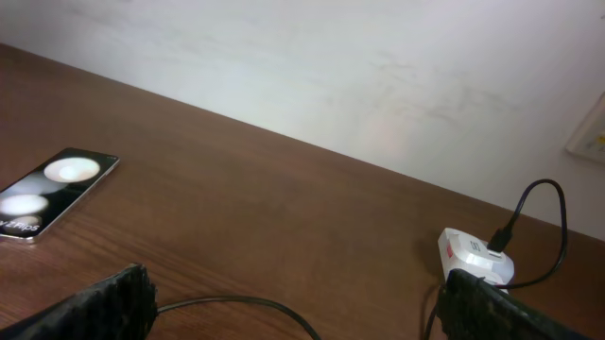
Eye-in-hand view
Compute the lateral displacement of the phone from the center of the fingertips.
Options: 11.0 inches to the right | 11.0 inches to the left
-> 11.0 inches to the left
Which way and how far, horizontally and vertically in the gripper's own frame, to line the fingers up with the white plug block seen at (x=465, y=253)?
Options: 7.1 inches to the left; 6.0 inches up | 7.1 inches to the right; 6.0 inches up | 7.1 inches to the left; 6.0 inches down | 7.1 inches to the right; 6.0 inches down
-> 7.1 inches to the right; 6.0 inches down
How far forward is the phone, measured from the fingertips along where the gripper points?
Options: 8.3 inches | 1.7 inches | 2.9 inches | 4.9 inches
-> 8.3 inches
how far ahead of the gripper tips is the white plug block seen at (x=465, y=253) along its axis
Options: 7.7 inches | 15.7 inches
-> 7.7 inches
